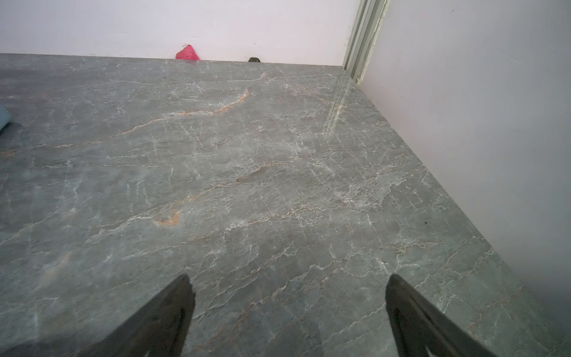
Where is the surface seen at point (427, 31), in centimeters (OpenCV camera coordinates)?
(20.4, -19.1, 29.0)

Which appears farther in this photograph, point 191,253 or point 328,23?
point 328,23

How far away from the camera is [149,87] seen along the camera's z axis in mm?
293

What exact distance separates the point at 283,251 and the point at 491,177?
24.9 centimetres

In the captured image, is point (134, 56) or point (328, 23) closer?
point (134, 56)

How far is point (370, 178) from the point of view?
0.240 m

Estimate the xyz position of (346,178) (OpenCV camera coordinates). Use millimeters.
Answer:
(69, 6, 234)

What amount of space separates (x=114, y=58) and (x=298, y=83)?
1.024 ft

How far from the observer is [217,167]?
0.219 meters

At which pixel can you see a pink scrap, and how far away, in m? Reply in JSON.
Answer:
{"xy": [187, 55], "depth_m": 0.351}

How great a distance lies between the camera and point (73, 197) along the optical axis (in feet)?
0.581

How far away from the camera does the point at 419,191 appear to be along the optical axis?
0.784 feet

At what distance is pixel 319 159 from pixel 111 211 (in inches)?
8.36

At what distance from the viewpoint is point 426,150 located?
293mm

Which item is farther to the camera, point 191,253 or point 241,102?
point 241,102

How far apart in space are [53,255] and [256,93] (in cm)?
27.8

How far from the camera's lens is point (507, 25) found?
209 millimetres

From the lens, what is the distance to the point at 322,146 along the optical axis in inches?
10.37
